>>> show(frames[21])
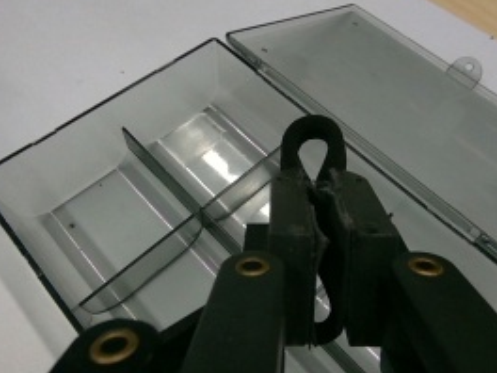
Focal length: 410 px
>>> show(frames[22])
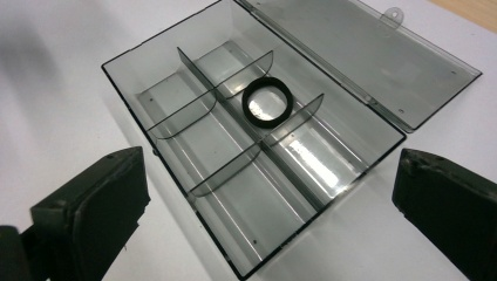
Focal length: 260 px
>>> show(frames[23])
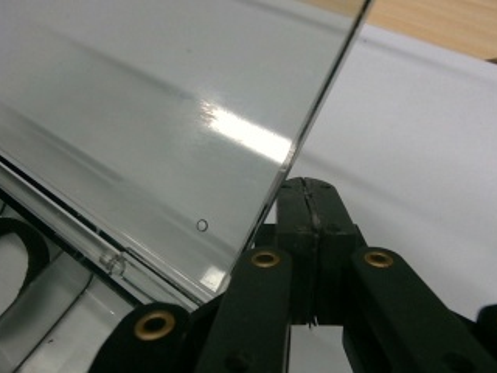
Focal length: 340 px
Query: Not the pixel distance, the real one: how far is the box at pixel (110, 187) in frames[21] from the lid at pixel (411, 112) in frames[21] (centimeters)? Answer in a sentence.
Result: The lid at pixel (411, 112) in frames[21] lies at a distance from the box at pixel (110, 187) in frames[21] of about 17.4 cm.
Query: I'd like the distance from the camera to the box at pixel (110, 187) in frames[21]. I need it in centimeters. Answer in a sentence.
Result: The photo places the box at pixel (110, 187) in frames[21] at a depth of 21.3 cm.
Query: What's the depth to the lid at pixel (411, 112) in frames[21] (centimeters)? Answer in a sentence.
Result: Looking through the camera, the lid at pixel (411, 112) in frames[21] is about 23.7 cm away.
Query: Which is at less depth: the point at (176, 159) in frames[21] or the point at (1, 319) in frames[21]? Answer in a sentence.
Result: Of the point at (176, 159) in frames[21] and the point at (1, 319) in frames[21], nearest the camera position is the point at (1, 319) in frames[21].
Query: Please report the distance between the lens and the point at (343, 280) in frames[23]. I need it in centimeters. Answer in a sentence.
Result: Relative to the camera, the point at (343, 280) in frames[23] sits at a depth of 7.5 cm.
